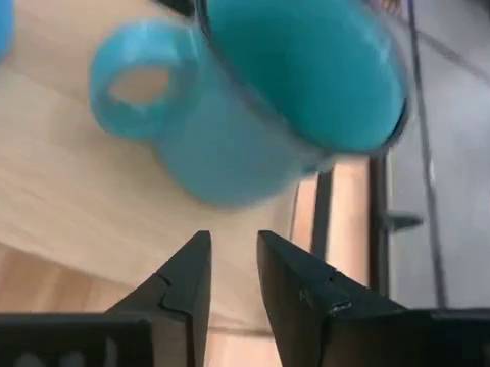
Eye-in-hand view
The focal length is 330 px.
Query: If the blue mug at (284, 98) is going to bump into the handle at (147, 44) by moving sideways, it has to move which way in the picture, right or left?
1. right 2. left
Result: 2
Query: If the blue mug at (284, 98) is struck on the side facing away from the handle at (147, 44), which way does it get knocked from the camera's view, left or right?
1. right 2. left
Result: 2
